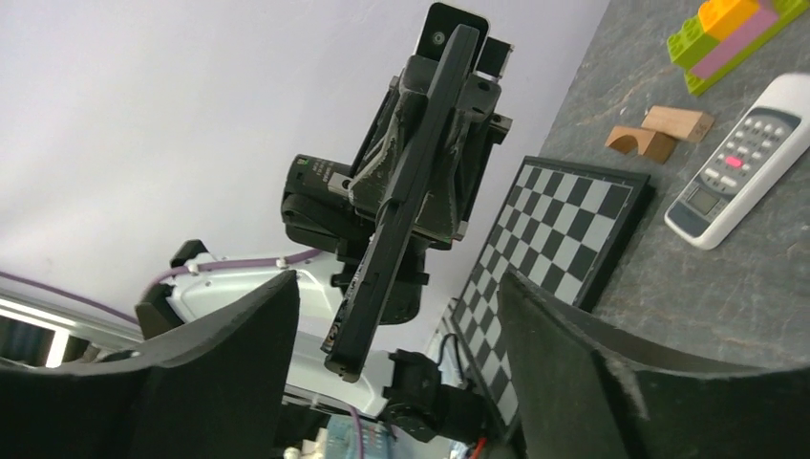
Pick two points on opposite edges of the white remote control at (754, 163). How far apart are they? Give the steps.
Actual size ≈ 5.0 cm
Edges: (725, 139), (775, 181)
Size in the image = √((775 − 725)² + (181 − 139)²) = 65 px
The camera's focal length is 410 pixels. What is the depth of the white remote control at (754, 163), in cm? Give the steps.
Distance = focal length × actual size / size in the image = 410 × 5.0 / 65 = 31.5 cm
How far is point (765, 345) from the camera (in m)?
0.258
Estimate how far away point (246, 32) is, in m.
0.683
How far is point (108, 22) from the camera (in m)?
0.663
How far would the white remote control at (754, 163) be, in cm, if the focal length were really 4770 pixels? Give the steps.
Distance = focal length × actual size / size in the image = 4770 × 5.0 / 65 = 366.9 cm
